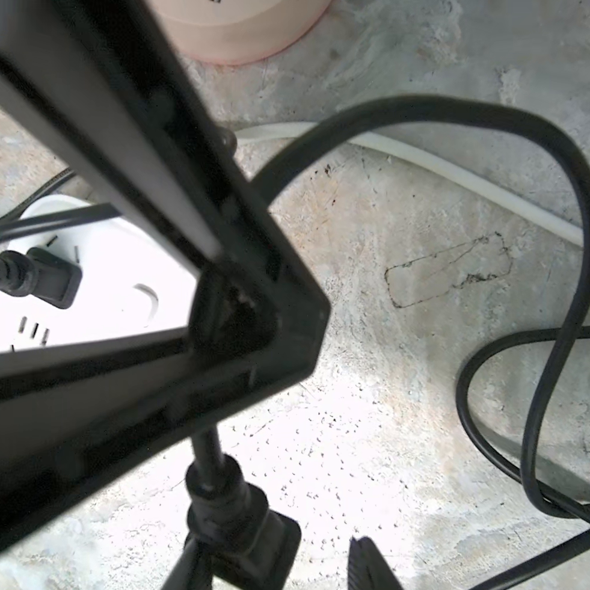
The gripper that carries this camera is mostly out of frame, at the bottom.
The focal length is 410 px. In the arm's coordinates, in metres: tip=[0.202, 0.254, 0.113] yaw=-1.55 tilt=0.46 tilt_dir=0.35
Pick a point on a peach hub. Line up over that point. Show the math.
Peach hub: pixel (242, 20)
Going straight down, the gripper lands at: (275, 558)
Error right in the image ≈ -0.026 m
Error up in the image ≈ 0.169 m
Image right, in the arm's axes = (cos(yaw), sin(yaw)) = (cos(-1.55), sin(-1.55)) = (0.021, -1.000)
Image up, in the arm's axes = (-sin(yaw), cos(yaw)) = (1.000, 0.021)
Move = error right × image right + error up × image up = -0.026 × (0.021, -1.000) + 0.169 × (1.000, 0.021) = (0.168, 0.030) m
Goal = tip + move = (0.202, 0.254) + (0.168, 0.030) = (0.370, 0.284) m
Length of the move = √(0.168² + 0.030²) = 0.171 m
Lined up already (within 0.02 m)? 0.171 ≥ 0.02, so no
